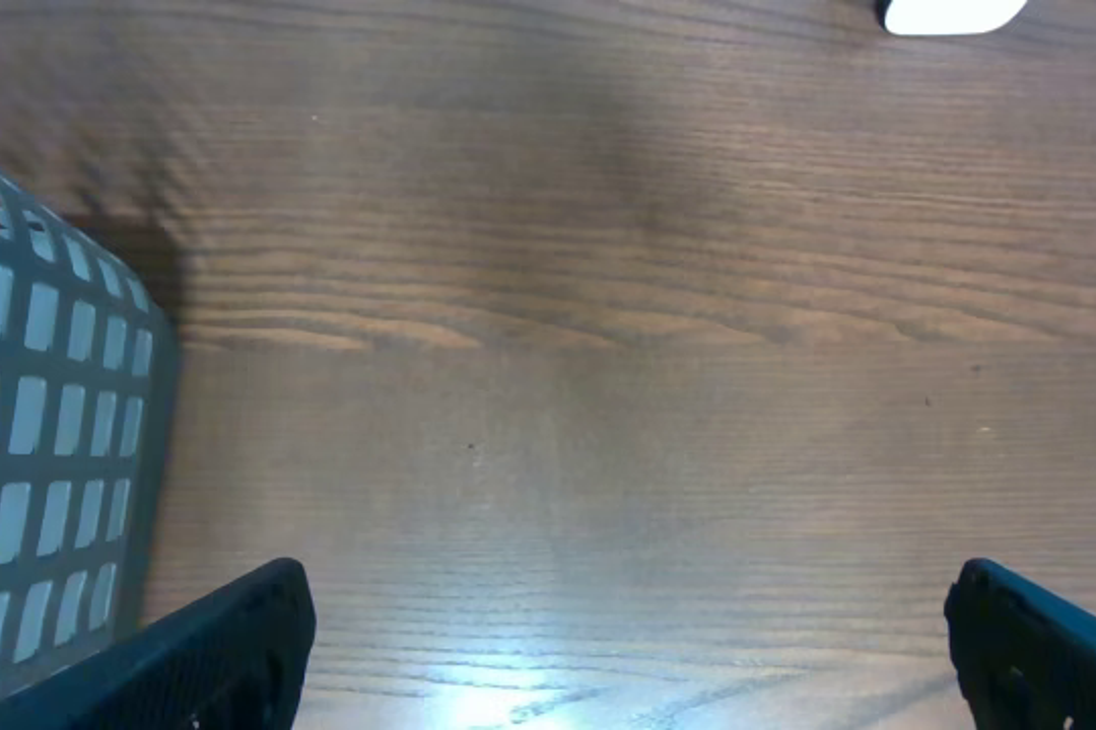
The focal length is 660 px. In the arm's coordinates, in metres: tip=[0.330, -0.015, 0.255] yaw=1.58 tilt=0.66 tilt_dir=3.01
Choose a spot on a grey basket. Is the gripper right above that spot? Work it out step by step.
Grey basket: at (72, 333)
Going straight down, the gripper lands at: (568, 524)
Offset right in the image ≈ -0.193 m
Offset up in the image ≈ 0.074 m
Image right, in the arm's axes = (cos(yaw), sin(yaw)) = (cos(1.58), sin(1.58)) = (-0.009, 1.000)
Image up, in the arm's axes = (-sin(yaw), cos(yaw)) = (-1.000, -0.009)
Move = offset right * image right + offset up * image up = -0.193 * (-0.009, 1.000) + 0.074 * (-1.000, -0.009) = (-0.072, -0.194) m
Target = tip + move = (0.330, -0.015) + (-0.072, -0.194) = (0.258, -0.209) m
Distance to move = sqrt((-0.072)^2 + (-0.194)^2) = 0.207 m
Lined up (within 0.02 m)? 0.207 >= 0.02, so no
